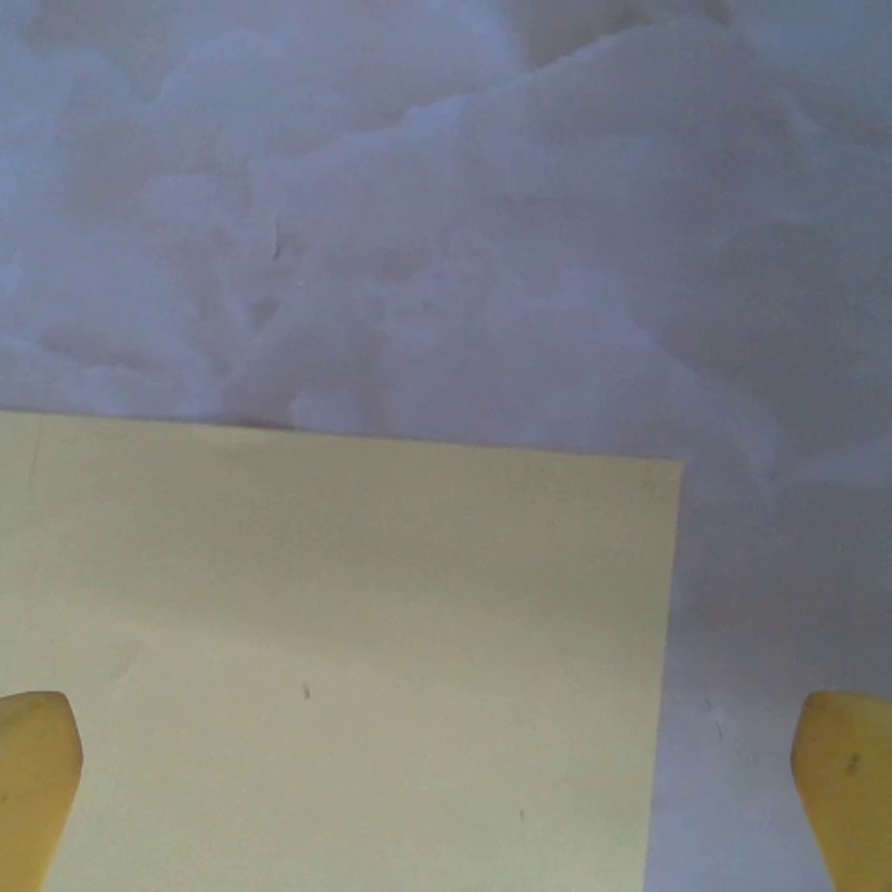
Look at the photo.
Operator: How big is the sideways gap from the hand to the paper near (x=352, y=664), and which way? (in centimeters) Digits only. Positive means right.
Robot: -1.4
Operator: Need depth of the paper near (x=352, y=664) from the camera. (in centimeters) Digits only.
Robot: 12.6
